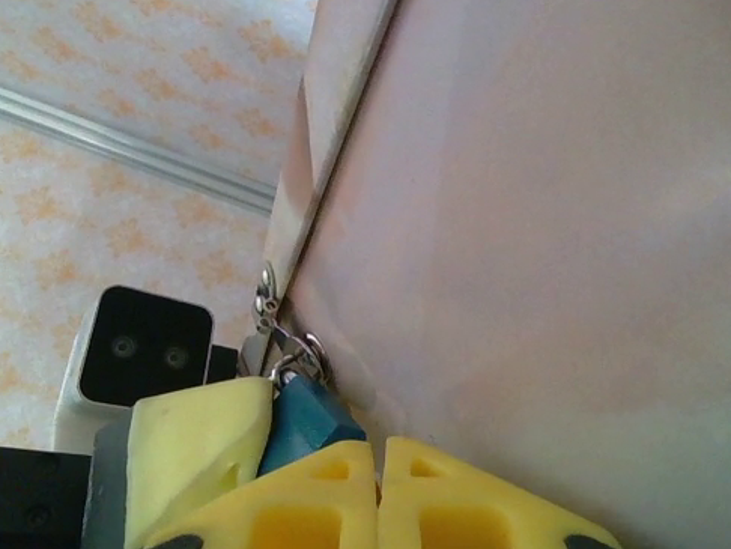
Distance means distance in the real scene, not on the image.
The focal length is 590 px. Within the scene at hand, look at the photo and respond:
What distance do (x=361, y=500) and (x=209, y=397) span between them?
0.217 feet

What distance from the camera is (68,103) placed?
0.77 metres

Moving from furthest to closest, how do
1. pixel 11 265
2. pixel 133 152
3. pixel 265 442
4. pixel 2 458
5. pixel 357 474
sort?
pixel 133 152, pixel 11 265, pixel 2 458, pixel 265 442, pixel 357 474

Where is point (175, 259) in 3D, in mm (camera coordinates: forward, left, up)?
(792, 254, 21)

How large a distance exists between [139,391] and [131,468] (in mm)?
78

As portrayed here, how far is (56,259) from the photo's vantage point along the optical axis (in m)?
0.76

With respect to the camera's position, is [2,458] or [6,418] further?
[6,418]

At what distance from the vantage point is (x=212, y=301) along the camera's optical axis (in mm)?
786

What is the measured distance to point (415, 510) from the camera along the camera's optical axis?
7.1 centimetres

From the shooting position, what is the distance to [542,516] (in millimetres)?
69

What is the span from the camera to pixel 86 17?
0.61 m

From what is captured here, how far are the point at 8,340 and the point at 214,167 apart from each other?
33.0 centimetres

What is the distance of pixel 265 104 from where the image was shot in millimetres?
664

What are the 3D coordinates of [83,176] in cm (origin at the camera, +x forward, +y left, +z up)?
(79.8, 38.2, 13.3)

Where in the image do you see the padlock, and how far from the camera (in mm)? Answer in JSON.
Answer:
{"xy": [306, 427], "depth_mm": 115}

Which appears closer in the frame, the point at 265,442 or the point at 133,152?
the point at 265,442

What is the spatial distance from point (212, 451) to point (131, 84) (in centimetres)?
68.2

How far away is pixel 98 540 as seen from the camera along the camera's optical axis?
0.13m
